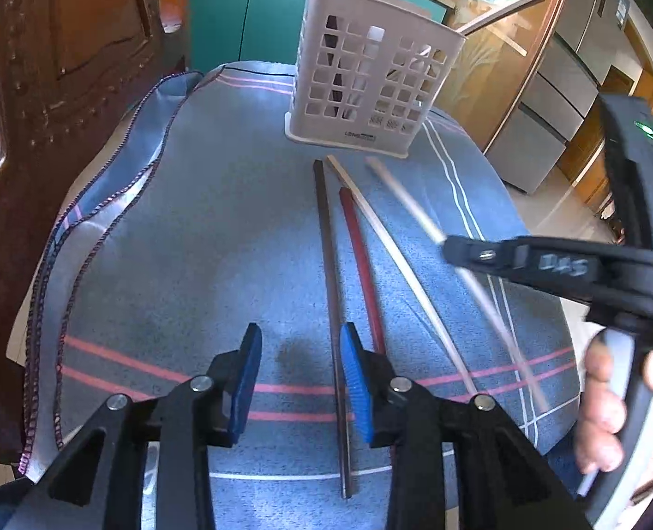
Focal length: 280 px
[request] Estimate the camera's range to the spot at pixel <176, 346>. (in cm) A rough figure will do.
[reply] 12
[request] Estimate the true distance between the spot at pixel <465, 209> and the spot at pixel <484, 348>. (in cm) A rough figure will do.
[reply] 14
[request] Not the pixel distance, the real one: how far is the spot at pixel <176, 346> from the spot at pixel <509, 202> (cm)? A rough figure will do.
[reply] 35
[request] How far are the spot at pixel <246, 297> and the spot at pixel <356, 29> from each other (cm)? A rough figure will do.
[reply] 22
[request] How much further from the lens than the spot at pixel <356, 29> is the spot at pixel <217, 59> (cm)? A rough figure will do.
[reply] 82
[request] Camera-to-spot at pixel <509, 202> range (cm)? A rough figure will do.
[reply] 28
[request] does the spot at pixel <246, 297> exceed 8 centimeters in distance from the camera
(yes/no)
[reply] Yes
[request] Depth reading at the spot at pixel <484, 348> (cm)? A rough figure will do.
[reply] 17
